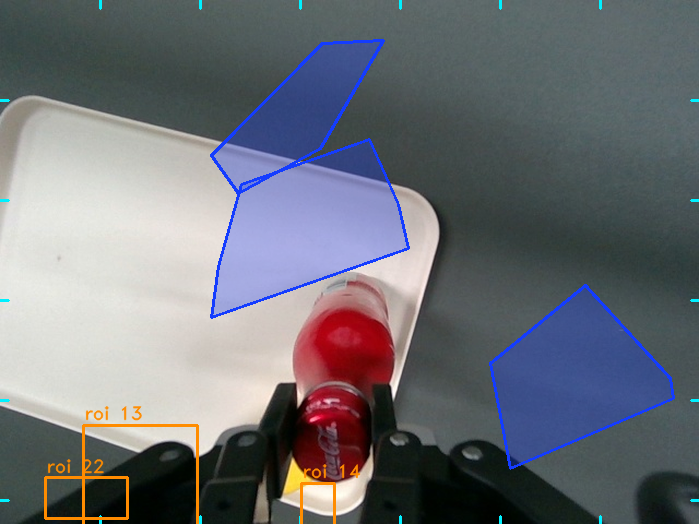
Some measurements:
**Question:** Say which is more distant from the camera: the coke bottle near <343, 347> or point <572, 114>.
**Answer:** Point <572, 114>

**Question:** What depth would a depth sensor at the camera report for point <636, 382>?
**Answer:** Around 31.3 cm

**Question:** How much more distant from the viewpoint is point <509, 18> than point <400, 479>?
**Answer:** Around 22.3 cm

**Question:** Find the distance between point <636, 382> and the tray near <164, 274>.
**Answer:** Around 38.1 cm

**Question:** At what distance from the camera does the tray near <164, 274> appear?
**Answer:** Around 35.1 cm

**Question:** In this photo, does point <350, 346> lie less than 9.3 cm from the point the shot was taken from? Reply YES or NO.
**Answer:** NO

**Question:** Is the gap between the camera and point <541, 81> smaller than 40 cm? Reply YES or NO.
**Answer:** YES

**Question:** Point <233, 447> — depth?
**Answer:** Around 10.5 cm

